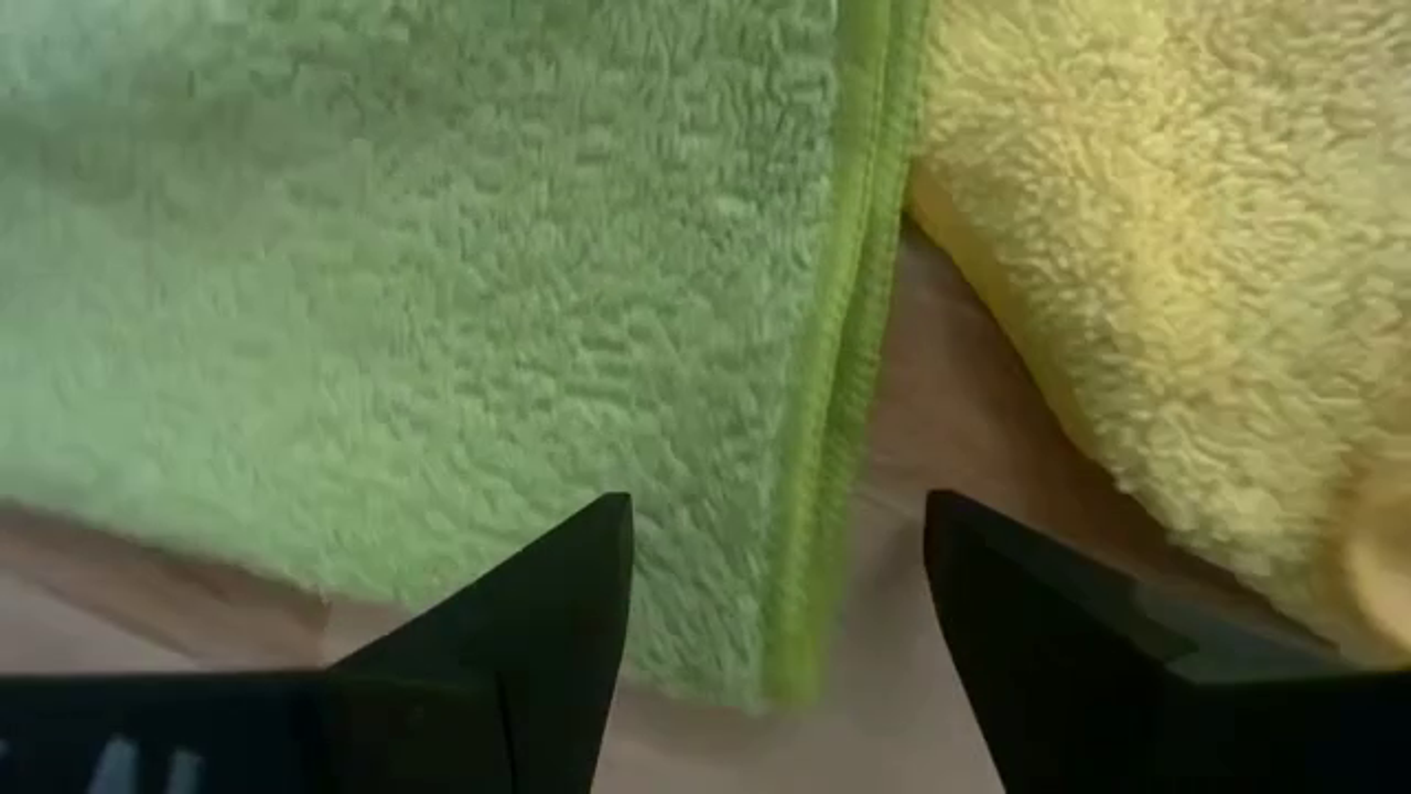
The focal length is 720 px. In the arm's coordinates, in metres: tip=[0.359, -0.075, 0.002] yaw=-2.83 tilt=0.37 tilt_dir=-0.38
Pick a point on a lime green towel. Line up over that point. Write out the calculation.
Lime green towel: at (448, 252)
Spot straight below the gripper: (793, 514)
Gap right in the image ≈ -0.063 m
Gap up in the image ≈ 0.042 m
Image right, in the arm's axes = (cos(yaw), sin(yaw)) = (cos(-2.83), sin(-2.83)) = (-0.952, -0.307)
Image up, in the arm's axes = (-sin(yaw), cos(yaw)) = (0.307, -0.952)
Move = gap right * image right + gap up * image up = -0.063 * (-0.952, -0.307) + 0.042 * (0.307, -0.952) = (0.073, -0.021) m
Goal = tip + move = (0.359, -0.075) + (0.073, -0.021) = (0.432, -0.096) m
Distance to move = sqrt(0.073^2 + (-0.021)^2) = 0.076 m
Lined up before moving (within 0.02 m)? 0.076 >= 0.02, so no
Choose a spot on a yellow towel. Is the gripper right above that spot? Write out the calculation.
Yellow towel: at (1162, 173)
Spot straight below the gripper: (793, 514)
Gap right in the image ≈ 0.049 m
Gap up in the image ≈ 0.050 m
Image right, in the arm's axes = (cos(yaw), sin(yaw)) = (cos(-2.83), sin(-2.83)) = (-0.952, -0.307)
Image up, in the arm's axes = (-sin(yaw), cos(yaw)) = (0.307, -0.952)
Move = gap right * image right + gap up * image up = 0.049 * (-0.952, -0.307) + 0.050 * (0.307, -0.952) = (-0.031, -0.063) m
Goal = tip + move = (0.359, -0.075) + (-0.031, -0.063) = (0.328, -0.138) m
Distance to move = sqrt((-0.031)^2 + (-0.063)^2) = 0.070 m
Lined up (within 0.02 m)? 0.070 >= 0.02, so no
